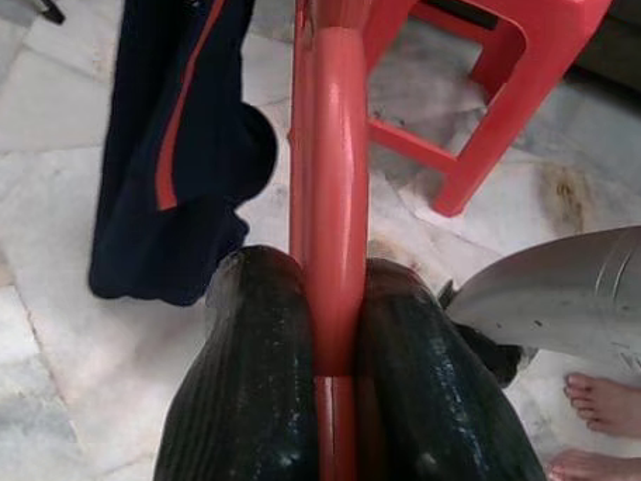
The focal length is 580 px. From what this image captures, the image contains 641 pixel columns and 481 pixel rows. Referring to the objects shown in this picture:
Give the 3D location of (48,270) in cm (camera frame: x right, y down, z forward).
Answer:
(-40.6, 4.5, 81.5)

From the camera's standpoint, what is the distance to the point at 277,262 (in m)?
0.083

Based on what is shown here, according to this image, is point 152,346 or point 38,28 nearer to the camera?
point 152,346

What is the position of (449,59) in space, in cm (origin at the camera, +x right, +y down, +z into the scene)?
(26.6, -37.7, 119.4)

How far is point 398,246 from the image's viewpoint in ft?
3.240

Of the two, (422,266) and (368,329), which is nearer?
(368,329)

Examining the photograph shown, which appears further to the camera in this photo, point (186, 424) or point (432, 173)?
point (432, 173)

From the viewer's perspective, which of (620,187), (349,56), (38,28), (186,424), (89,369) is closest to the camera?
(186,424)

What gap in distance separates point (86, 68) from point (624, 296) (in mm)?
925

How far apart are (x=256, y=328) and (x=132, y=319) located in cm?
80.4

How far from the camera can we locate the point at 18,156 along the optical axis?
0.874m

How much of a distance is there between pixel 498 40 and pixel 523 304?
0.820 meters

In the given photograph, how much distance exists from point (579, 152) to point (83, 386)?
103.4 cm

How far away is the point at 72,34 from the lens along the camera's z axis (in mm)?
990

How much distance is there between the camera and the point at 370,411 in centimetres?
6.9

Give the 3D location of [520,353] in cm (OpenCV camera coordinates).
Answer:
(17.2, 9.7, 50.0)

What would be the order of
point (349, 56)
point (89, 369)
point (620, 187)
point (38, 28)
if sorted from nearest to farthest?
point (349, 56), point (89, 369), point (38, 28), point (620, 187)

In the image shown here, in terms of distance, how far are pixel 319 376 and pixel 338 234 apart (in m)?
0.020

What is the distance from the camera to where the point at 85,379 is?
0.769 m

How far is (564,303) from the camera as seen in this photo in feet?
1.274

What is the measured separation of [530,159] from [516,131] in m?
0.320

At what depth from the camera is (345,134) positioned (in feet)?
0.279

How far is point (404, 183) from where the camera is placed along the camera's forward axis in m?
1.043
